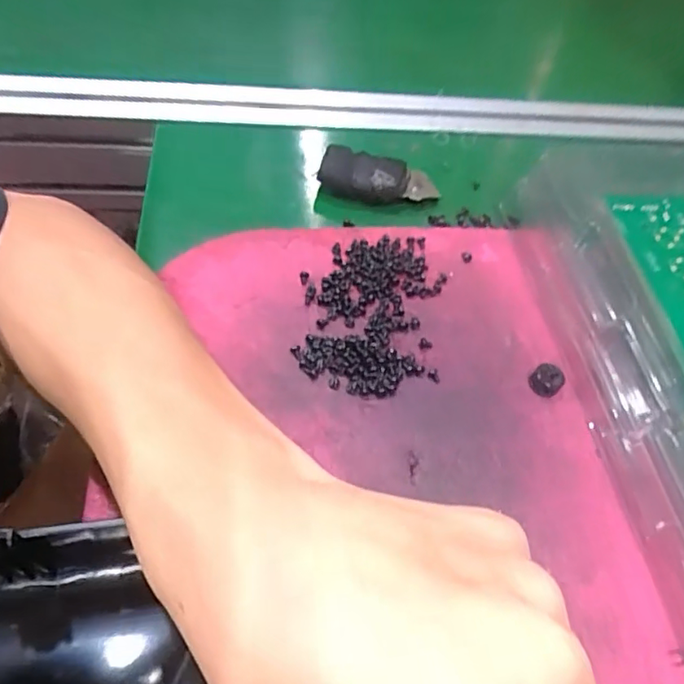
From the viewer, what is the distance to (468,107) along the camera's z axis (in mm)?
407

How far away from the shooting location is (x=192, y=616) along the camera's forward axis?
0.13 meters

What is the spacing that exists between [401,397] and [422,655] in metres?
0.16

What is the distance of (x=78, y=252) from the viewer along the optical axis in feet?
0.76

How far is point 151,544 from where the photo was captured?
146mm

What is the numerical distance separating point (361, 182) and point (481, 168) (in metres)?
0.09

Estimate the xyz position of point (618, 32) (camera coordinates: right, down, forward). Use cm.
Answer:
(48.4, -54.3, 98.4)

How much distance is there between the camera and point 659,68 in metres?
1.03

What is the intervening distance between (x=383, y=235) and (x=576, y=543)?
17.8 centimetres

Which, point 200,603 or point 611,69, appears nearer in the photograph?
point 200,603

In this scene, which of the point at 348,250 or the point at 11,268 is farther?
the point at 348,250

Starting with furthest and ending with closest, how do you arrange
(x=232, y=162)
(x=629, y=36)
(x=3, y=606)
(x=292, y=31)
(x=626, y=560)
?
(x=629, y=36) > (x=292, y=31) > (x=232, y=162) > (x=626, y=560) > (x=3, y=606)

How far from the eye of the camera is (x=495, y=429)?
0.26 metres

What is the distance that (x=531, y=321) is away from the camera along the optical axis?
292 mm

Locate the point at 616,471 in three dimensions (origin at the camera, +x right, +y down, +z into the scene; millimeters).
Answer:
(122, 57, 249)

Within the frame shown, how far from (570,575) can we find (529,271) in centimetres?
15.9

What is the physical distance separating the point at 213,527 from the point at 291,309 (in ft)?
0.51

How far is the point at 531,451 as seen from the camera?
25.7 centimetres

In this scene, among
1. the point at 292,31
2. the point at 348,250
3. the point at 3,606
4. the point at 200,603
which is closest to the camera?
the point at 200,603

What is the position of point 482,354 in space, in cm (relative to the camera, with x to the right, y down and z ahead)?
(7.0, 0.6, 27.9)

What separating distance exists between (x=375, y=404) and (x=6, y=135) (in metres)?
0.31

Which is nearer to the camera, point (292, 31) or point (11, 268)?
point (11, 268)

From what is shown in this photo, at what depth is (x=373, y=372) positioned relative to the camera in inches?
10.36
